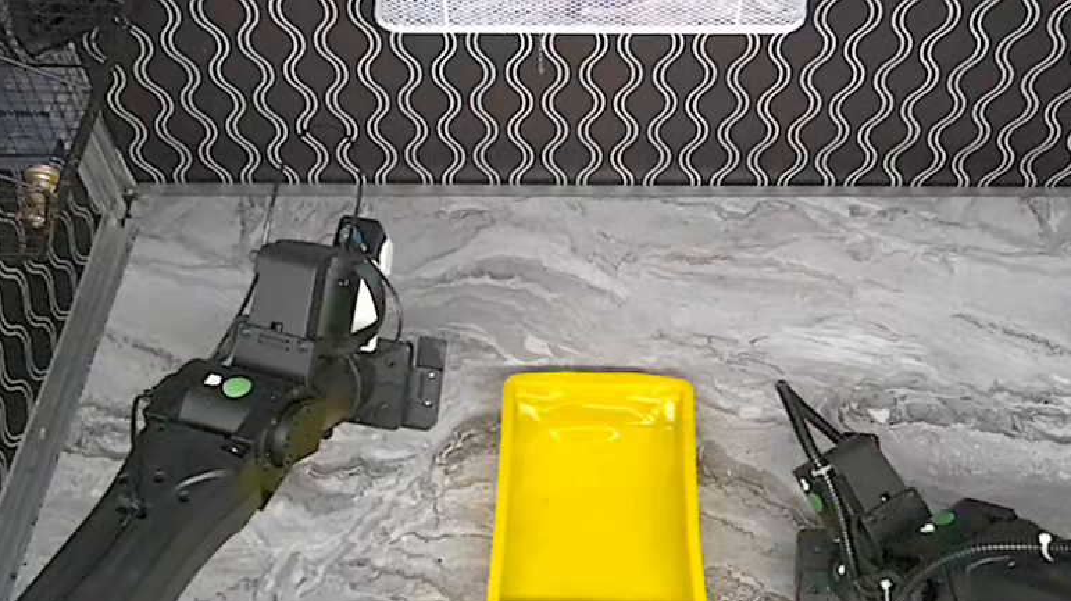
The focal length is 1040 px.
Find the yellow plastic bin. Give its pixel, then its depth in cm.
(599, 537), 93.0 cm
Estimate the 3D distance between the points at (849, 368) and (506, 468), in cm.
39.1
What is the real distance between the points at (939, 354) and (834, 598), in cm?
36.3
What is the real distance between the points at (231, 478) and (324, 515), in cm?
44.6
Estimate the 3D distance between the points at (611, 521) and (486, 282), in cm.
32.3
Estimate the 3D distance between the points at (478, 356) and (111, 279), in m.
0.433
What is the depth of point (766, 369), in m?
1.072
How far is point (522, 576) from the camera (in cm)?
92.9
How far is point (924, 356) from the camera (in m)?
1.089
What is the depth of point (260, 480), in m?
0.565
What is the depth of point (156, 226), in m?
1.207
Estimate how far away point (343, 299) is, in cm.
64.6
